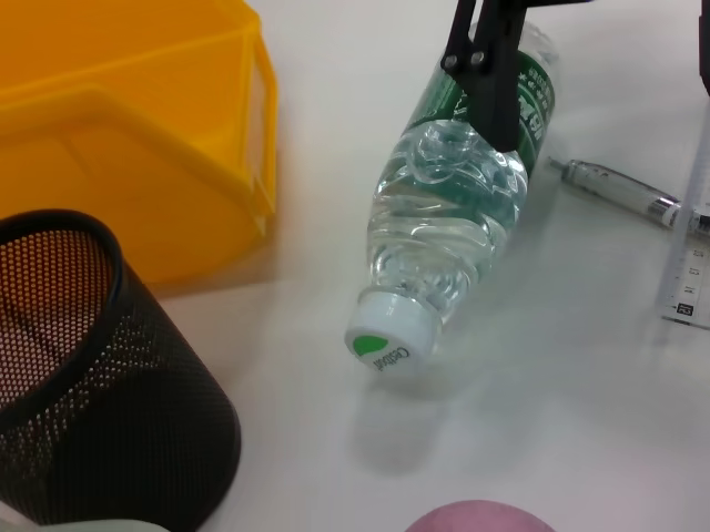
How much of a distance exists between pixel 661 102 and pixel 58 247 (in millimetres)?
286

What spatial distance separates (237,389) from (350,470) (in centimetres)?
6.4

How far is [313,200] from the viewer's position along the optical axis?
0.353 m

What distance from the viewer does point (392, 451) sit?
25.2 centimetres

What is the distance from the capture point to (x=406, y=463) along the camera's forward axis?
248 millimetres

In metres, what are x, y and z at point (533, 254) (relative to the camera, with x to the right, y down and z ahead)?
(0.081, -0.006, 0.297)

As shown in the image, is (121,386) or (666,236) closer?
(121,386)

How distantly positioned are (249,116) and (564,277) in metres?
0.158

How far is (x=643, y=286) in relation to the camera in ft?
0.896

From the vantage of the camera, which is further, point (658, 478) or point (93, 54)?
point (93, 54)

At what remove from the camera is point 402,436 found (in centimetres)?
25.5

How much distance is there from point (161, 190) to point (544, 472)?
183 mm

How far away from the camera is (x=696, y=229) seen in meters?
0.282

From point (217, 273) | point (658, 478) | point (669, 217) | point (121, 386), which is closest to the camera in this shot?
point (121, 386)

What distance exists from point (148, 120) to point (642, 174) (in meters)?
0.217

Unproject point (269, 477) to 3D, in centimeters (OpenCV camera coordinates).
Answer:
(-3.0, 7.9, 25.8)

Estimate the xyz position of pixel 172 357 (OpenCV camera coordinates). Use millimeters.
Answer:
(-58, 29, 224)

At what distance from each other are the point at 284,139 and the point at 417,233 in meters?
0.168

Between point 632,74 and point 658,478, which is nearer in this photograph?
point 658,478

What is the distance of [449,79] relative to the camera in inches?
11.61

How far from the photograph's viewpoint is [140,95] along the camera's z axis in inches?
14.94

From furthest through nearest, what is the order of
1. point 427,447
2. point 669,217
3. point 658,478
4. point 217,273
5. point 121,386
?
point 217,273, point 669,217, point 427,447, point 658,478, point 121,386

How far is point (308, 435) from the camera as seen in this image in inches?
10.43
